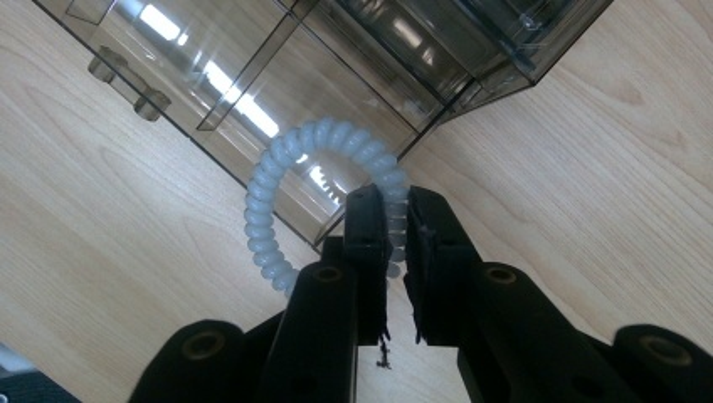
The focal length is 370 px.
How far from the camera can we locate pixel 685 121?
21.0 cm

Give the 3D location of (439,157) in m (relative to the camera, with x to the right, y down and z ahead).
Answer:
(0.048, -0.025, 0.208)

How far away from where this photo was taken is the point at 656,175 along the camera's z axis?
0.699ft

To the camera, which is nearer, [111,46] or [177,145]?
[111,46]

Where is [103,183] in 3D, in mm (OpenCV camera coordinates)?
(-141, -10, 203)

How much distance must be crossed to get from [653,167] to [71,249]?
340 millimetres

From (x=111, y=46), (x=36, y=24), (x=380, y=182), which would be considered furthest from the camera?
(x=36, y=24)

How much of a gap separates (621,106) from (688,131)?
0.142ft

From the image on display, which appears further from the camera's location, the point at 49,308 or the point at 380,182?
the point at 49,308

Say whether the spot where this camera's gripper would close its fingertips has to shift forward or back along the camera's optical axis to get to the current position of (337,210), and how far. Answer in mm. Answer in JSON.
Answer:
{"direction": "forward", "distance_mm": 94}

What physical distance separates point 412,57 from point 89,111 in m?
0.180

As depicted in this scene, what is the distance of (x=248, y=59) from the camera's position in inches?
7.80

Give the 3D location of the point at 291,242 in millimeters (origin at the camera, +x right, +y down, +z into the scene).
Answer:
(-37, 24, 211)

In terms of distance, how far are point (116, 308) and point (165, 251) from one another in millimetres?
45

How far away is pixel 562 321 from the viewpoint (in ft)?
0.192

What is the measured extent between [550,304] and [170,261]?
203 mm

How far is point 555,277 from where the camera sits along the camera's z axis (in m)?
0.219

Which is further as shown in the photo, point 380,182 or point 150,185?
point 150,185

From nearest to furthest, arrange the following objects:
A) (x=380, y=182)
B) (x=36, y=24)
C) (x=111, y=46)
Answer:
(x=380, y=182)
(x=111, y=46)
(x=36, y=24)

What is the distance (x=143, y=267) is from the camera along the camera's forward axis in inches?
8.22

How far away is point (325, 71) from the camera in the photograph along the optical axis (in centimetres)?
20.0

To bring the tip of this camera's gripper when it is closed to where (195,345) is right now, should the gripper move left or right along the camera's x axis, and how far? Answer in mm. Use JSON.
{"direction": "left", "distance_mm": 35}

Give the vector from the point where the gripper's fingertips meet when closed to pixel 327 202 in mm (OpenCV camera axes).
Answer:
(-25, -6, 96)

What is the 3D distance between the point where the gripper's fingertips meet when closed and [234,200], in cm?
12.2

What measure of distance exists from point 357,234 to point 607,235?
0.662ft

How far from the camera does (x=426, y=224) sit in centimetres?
8.5

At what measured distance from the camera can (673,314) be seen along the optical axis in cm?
22.4
